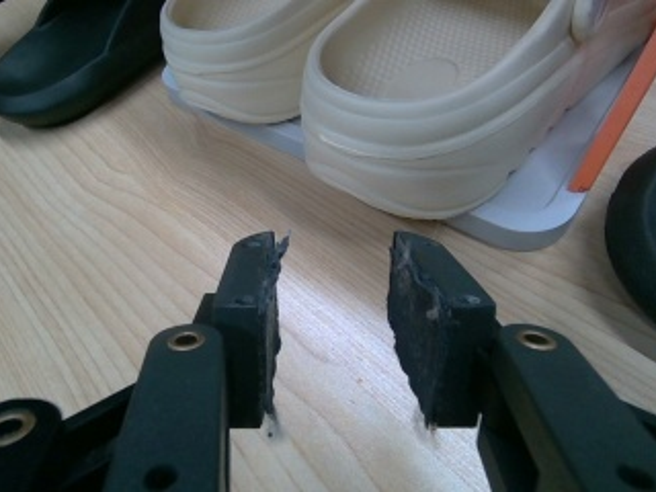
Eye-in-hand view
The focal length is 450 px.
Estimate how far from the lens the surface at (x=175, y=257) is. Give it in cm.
Roughly 20.0cm.
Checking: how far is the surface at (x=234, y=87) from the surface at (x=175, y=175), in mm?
Estimated: 60mm.
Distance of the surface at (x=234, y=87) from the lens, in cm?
Somewhere near 20.1cm.
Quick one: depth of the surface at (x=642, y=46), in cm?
22.5cm, roughly.
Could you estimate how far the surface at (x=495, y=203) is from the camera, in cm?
Maybe 18.2cm.
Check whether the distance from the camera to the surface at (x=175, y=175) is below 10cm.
nope
